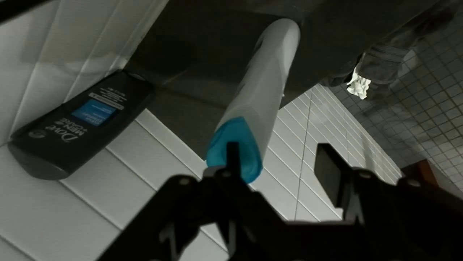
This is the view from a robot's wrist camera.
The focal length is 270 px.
Estimate the actual length of the black plastic bottle @ [58, 141].
A: 0.102 m
B: 0.209 m
C: 0.146 m
B

the depth at the black plastic bottle @ [58, 141]?
A: 0.206 m
B: 0.142 m
C: 0.300 m
C

Give me the direct distance from the black plastic bottle @ [58, 141] to the white bottle @ [245, 127].
A: 0.768 m
B: 0.241 m
C: 0.431 m
B

